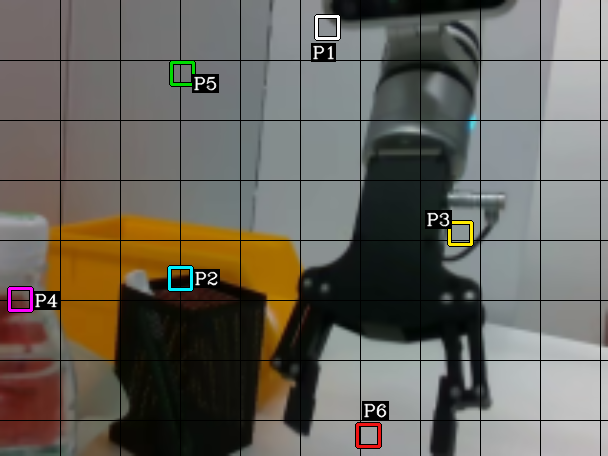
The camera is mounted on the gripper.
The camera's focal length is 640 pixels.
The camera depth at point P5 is 774 mm.
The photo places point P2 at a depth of 464 mm.
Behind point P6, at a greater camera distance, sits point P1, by 440 mm.
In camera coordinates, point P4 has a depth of 233 mm.
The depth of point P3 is 899 mm.
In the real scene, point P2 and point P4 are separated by 232 mm, point to point.
